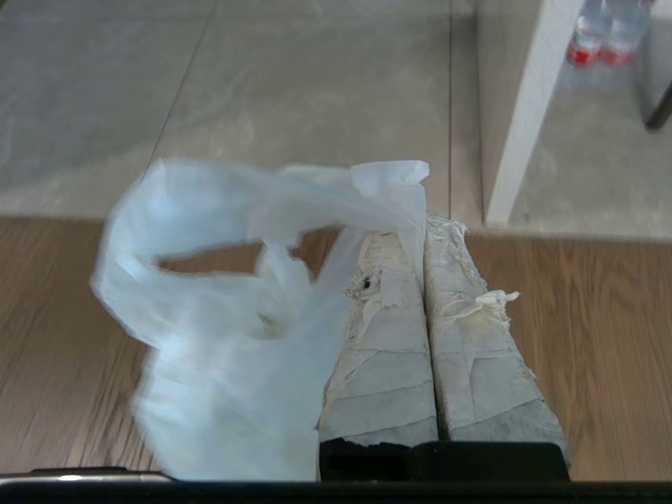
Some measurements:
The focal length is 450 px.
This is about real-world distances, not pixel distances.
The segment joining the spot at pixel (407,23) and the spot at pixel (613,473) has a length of 100.8 cm.
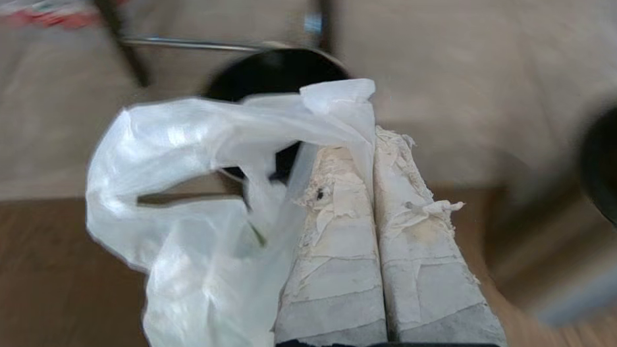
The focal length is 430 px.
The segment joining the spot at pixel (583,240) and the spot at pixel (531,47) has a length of 57.6 cm.
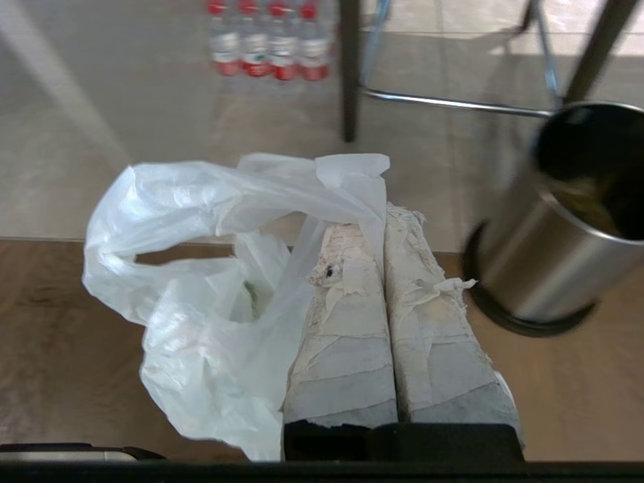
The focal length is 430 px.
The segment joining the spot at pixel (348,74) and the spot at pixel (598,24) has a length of 38.0 cm.
